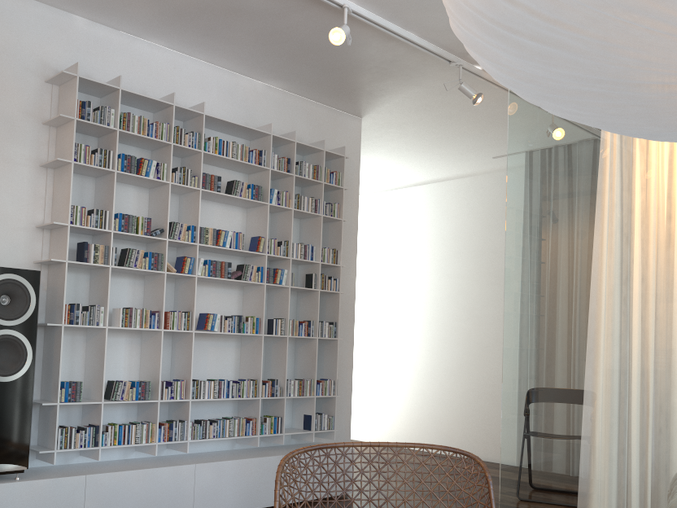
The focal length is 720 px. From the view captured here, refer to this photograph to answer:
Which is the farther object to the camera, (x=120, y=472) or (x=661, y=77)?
(x=120, y=472)

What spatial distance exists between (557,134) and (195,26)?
7.47 feet

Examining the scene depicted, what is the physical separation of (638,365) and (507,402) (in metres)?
0.55

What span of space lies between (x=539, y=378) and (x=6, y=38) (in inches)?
123

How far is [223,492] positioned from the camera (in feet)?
13.4

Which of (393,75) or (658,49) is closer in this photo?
(658,49)

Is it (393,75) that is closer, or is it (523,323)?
(523,323)

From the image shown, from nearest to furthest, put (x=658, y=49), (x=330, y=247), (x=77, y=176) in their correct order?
(x=658, y=49) → (x=77, y=176) → (x=330, y=247)

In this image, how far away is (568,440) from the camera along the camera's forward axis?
8.64 ft

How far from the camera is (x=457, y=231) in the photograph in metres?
7.22

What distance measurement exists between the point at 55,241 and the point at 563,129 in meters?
2.59

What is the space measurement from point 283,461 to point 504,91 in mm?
3513

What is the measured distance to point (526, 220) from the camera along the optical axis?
9.47 ft

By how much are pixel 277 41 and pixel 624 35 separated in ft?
11.4

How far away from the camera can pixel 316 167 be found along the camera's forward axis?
501 centimetres

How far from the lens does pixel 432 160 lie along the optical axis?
6.80 m

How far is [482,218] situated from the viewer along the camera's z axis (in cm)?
703

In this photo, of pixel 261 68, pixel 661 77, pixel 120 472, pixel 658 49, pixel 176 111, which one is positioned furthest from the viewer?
pixel 261 68

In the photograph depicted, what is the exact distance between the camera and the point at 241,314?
472 centimetres

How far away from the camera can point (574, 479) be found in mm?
2596

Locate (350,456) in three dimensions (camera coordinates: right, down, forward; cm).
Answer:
(8, 138, 483)

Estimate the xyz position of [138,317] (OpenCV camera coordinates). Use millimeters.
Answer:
(-1104, 354, 3967)

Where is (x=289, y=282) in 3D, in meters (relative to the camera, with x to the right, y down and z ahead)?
(-0.32, 0.19, 4.74)
